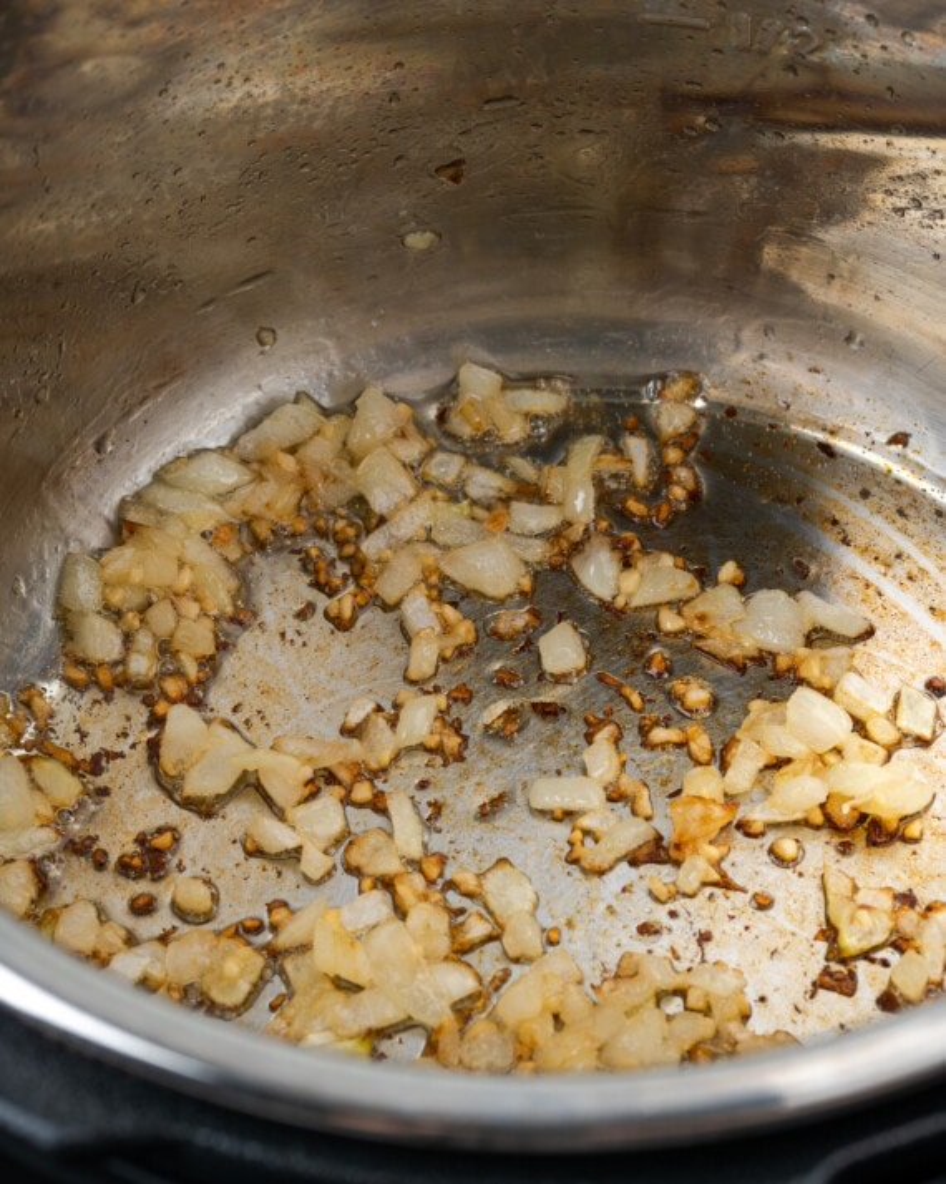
Give me the range from the camera to the diced onion at (485, 568).
Answer:
42.0 cm.
Please determine how far apart the diced onion at (485, 568) and the point at (787, 351) are.
Answer:
9.0 cm.
The point at (563, 517): less than 100 cm from camera? Answer yes or no.
Answer:
Yes.
Tell me the distance from the viewpoint to the point at (787, 351).
Answer:
45.9 cm.
Please report the distance between the lens and the point at (563, 816).
Answer:
39.2 cm.
Straight-line distance, the point at (838, 538) to the point at (563, 517)?
Answer:
5.6 cm.
